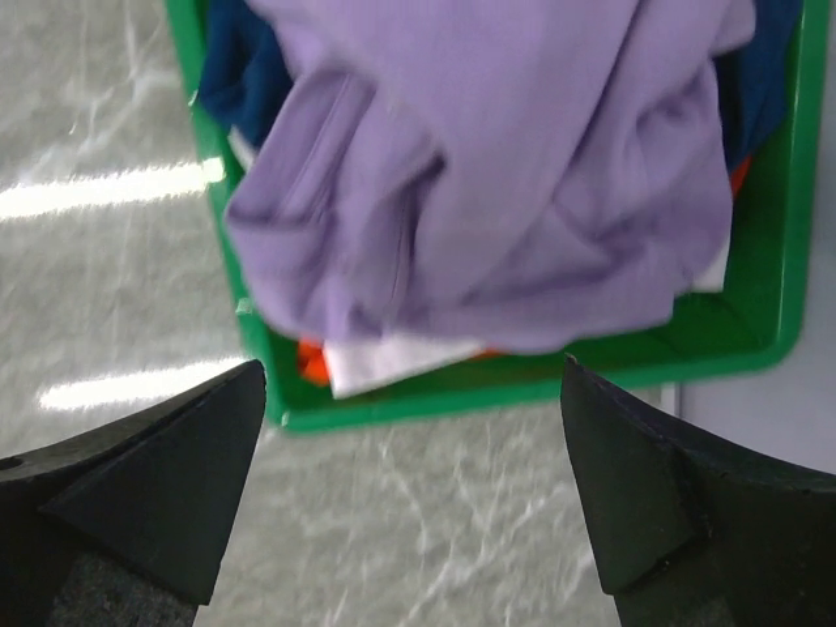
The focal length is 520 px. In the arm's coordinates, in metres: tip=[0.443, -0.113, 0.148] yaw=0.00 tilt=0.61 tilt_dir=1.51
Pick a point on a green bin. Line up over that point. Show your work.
Green bin: at (738, 329)
Going straight down, the gripper lands at: (409, 331)
Gap right in the picture ≈ 0.155 m
Gap up in the picture ≈ -0.014 m
Picture right, in the arm's axes = (cos(yaw), sin(yaw)) = (cos(0.00), sin(0.00)) = (1.000, 0.000)
Picture up, in the arm's axes = (-sin(yaw), cos(yaw)) = (0.000, 1.000)
Move = gap right × picture right + gap up × picture up = 0.155 × (1.000, 0.000) + (-0.014) × (0.000, 1.000) = (0.155, -0.014) m
Goal = tip + move = (0.443, -0.113) + (0.155, -0.014) = (0.598, -0.127) m
Distance to move = √(0.155² + (-0.014)²) = 0.156 m
Already lined up (within 0.02 m)? 0.156 ≥ 0.02, so no
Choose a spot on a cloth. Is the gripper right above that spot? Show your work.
Cloth: at (244, 79)
Going straight down, the gripper lands at: (409, 331)
Gap right in the picture ≈ -0.057 m
Gap up in the picture ≈ 0.089 m
Picture right, in the arm's axes = (cos(yaw), sin(yaw)) = (cos(0.00), sin(0.00)) = (1.000, 0.000)
Picture up, in the arm's axes = (-sin(yaw), cos(yaw)) = (0.000, 1.000)
Move = gap right × picture right + gap up × picture up = -0.057 × (1.000, 0.000) + 0.089 × (0.000, 1.000) = (-0.057, 0.089) m
Goal = tip + move = (0.443, -0.113) + (-0.057, 0.089) = (0.386, -0.024) m
Distance to move = √((-0.057)² + 0.089²) = 0.106 m
Lined up (within 0.02 m)? 0.106 ≥ 0.02, so no
